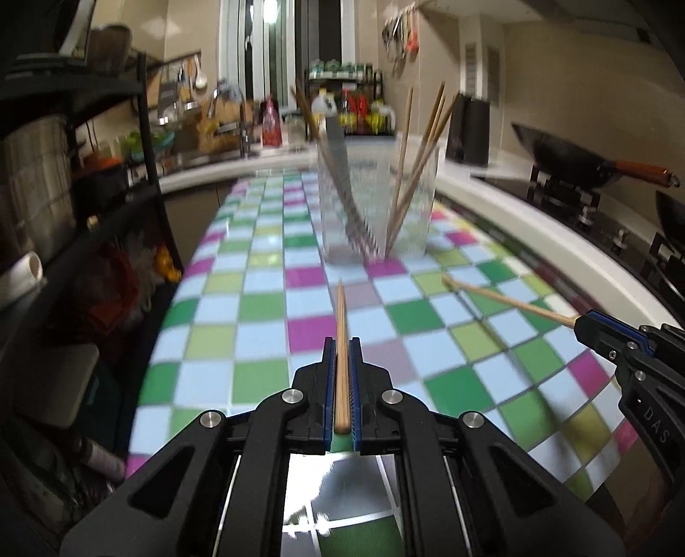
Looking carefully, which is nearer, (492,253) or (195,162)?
(492,253)

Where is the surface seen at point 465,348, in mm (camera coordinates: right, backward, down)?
(112, -218, 65)

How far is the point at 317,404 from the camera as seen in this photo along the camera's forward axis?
0.248 ft

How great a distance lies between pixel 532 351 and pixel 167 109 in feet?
5.42

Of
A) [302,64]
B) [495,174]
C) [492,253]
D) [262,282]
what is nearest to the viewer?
[262,282]

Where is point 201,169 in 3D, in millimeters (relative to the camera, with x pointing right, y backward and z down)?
(-519, -802, -397)

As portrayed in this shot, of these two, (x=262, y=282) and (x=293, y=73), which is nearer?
(x=262, y=282)

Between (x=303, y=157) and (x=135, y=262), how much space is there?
27.38 inches

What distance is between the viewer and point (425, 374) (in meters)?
0.20

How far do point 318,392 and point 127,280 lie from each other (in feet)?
2.56

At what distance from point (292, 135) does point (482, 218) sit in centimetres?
113.3

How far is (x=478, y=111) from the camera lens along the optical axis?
24.39 inches

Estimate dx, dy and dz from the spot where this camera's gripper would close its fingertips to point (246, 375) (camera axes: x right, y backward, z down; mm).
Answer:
(-80, -67, 46)

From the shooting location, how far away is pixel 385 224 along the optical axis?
322mm

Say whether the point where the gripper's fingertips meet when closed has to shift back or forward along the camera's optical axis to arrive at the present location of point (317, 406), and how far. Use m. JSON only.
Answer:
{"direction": "back", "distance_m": 0.056}

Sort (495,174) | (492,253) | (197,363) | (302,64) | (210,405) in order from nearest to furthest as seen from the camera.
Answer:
1. (210,405)
2. (197,363)
3. (492,253)
4. (495,174)
5. (302,64)

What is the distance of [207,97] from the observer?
3.264 feet

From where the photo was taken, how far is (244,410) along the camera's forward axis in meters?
0.17

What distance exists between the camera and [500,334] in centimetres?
22.8

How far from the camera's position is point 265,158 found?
837 mm

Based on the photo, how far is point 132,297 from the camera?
58.9 cm

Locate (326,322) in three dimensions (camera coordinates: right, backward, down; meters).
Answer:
(-0.016, -0.253, 0.043)

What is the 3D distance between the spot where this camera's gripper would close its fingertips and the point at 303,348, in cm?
10.4

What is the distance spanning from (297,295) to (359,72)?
1.33 m

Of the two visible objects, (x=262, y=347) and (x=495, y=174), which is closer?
(x=262, y=347)

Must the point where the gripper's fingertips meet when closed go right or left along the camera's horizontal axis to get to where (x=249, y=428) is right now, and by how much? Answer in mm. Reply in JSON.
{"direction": "left", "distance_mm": 25}

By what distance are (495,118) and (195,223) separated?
50.99 inches
